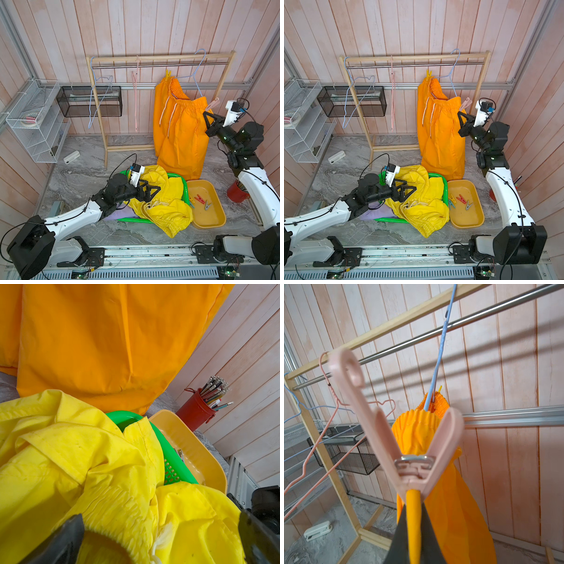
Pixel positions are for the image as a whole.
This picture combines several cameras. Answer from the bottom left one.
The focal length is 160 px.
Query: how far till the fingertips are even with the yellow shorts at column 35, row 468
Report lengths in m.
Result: About 0.039 m.
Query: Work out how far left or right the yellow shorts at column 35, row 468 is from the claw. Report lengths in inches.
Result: 4.0 in to the left, more or less.
